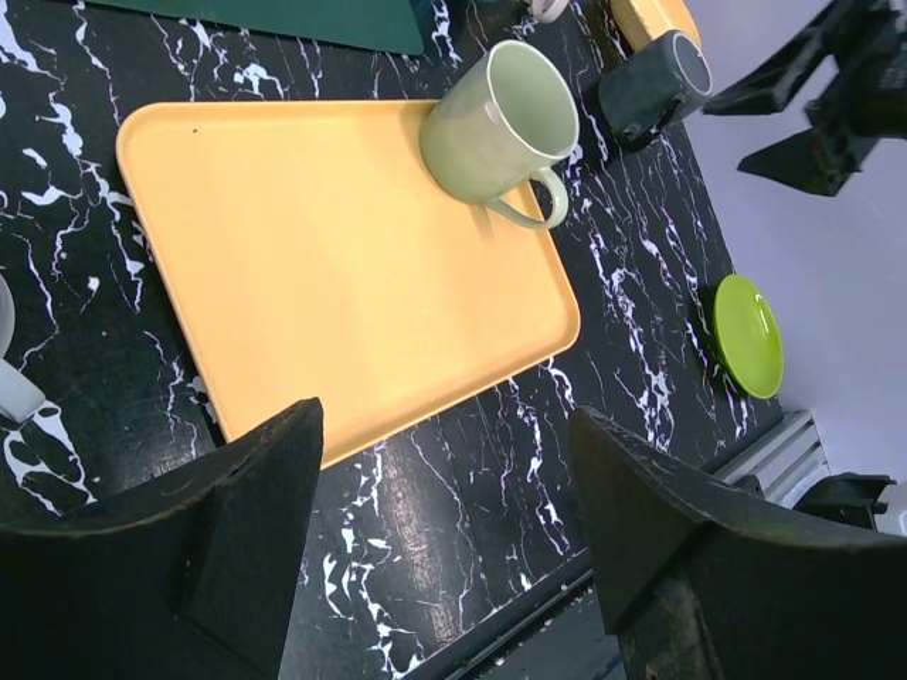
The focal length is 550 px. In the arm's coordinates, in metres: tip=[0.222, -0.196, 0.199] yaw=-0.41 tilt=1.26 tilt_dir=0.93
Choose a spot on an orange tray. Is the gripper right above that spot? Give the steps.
Orange tray: at (326, 275)
Spot straight below the gripper: (240, 469)
Offset right in the image ≈ 0.036 m
Offset up in the image ≈ 0.123 m
Image right, in the arm's axes = (cos(yaw), sin(yaw)) = (cos(-0.41), sin(-0.41)) = (0.917, -0.399)
Image up, in the arm's axes = (-sin(yaw), cos(yaw)) = (0.399, 0.917)
Move = offset right · image right + offset up · image up = 0.036 · (0.917, -0.399) + 0.123 · (0.399, 0.917) = (0.082, 0.098) m
Target = tip + move = (0.222, -0.196) + (0.082, 0.098) = (0.304, -0.098) m
Length of the move = √(0.082² + 0.098²) = 0.128 m
Lined up (within 0.02 m)? 0.128 ≥ 0.02, so no
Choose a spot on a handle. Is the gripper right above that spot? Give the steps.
Handle: at (543, 176)
Spot straight below the gripper: (240, 469)
Offset right in the image ≈ 0.156 m
Offset up in the image ≈ 0.206 m
Image right, in the arm's axes = (cos(yaw), sin(yaw)) = (cos(-0.41), sin(-0.41)) = (0.917, -0.399)
Image up, in the arm's axes = (-sin(yaw), cos(yaw)) = (0.399, 0.917)
Move = offset right · image right + offset up · image up = 0.156 · (0.917, -0.399) + 0.206 · (0.399, 0.917) = (0.225, 0.127) m
Target = tip + move = (0.222, -0.196) + (0.225, 0.127) = (0.447, -0.069) m
Length of the move = √(0.225² + 0.127²) = 0.258 m
Lined up (within 0.02 m)? 0.258 ≥ 0.02, so no
